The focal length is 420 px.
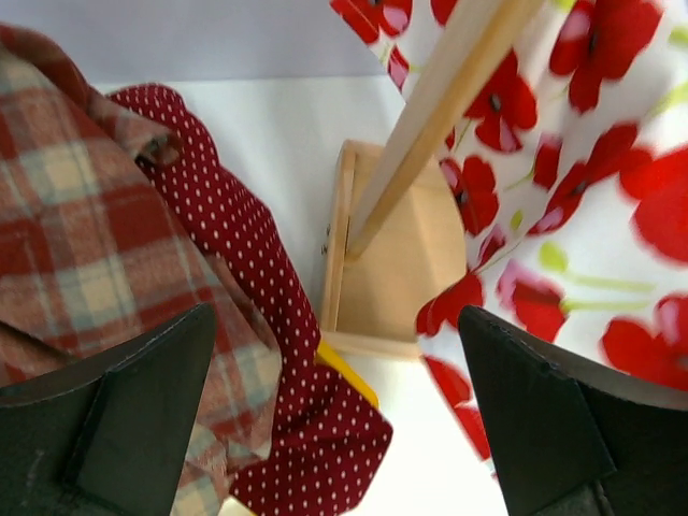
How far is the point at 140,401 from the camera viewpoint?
0.313ft

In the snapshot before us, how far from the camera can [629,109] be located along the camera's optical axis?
16.3 centimetres

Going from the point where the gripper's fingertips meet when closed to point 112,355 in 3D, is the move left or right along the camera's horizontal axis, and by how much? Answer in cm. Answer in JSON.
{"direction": "left", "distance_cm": 5.3}

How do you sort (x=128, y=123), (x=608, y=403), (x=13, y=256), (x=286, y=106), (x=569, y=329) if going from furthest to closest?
(x=286, y=106) > (x=128, y=123) > (x=13, y=256) > (x=569, y=329) > (x=608, y=403)

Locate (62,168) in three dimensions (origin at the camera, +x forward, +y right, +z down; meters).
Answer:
(0.299, -0.204, -0.068)

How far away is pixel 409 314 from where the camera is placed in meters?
0.483

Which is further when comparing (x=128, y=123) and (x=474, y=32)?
(x=128, y=123)

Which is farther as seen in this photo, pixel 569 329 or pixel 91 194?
pixel 91 194

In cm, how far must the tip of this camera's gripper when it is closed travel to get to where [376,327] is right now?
32.7

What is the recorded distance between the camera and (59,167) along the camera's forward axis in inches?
11.75

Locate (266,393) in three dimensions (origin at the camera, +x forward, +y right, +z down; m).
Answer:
(0.294, -0.056, 0.093)

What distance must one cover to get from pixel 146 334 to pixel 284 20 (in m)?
0.446

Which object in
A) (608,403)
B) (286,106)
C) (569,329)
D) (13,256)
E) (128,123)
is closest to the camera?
(608,403)

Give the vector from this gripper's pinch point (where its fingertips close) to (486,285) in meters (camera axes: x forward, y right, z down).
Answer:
(0.036, 0.064, -0.009)

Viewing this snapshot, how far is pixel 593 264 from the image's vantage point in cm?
16.0

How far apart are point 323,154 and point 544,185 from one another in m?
0.357

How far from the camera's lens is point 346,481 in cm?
35.6

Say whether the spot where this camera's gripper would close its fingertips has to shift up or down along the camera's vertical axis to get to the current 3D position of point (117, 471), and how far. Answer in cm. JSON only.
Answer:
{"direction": "down", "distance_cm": 2.4}

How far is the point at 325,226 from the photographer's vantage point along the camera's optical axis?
19.42 inches

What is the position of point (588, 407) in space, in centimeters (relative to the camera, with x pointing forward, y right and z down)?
(7.5, 4.4, 2.7)

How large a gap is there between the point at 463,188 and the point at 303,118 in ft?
1.090

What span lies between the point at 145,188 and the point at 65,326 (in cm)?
11.1

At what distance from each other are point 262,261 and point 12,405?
29.6 cm

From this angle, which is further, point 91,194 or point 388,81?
point 388,81

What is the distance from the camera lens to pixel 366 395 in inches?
15.32

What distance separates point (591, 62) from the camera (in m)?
0.178

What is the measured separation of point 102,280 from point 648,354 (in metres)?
0.310
